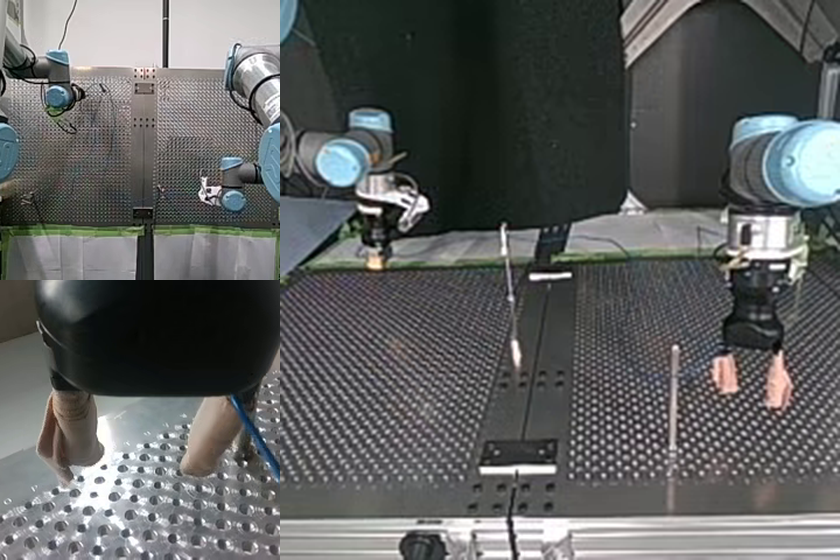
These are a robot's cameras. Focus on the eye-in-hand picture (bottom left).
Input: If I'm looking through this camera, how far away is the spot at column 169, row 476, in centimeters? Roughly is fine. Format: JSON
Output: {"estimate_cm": 25}
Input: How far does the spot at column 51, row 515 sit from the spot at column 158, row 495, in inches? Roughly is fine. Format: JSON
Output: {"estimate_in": 3}
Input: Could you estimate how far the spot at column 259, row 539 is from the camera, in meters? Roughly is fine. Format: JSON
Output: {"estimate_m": 0.21}
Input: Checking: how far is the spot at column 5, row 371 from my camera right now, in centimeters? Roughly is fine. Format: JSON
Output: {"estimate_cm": 203}
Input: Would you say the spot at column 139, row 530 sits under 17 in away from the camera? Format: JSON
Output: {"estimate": true}
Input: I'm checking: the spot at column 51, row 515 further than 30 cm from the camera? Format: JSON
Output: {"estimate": false}
